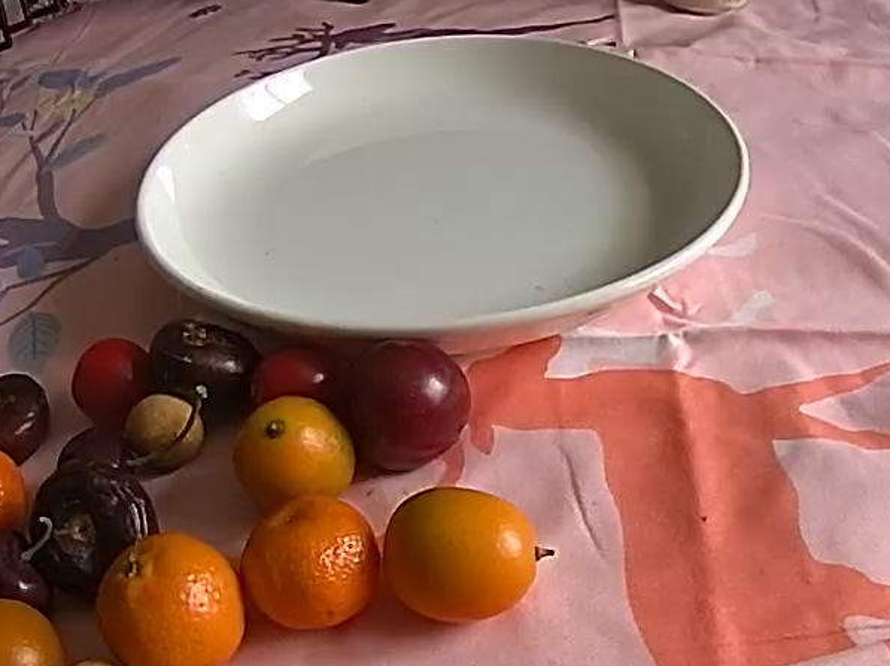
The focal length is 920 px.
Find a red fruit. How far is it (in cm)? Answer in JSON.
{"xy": [400, 401], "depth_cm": 26.7}
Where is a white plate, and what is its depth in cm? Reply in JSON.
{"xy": [474, 192], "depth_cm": 39.0}
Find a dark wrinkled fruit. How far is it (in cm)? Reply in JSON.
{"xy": [193, 361], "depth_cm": 28.0}
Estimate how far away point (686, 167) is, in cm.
38.7
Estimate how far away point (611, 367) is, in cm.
32.0
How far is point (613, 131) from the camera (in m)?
0.423
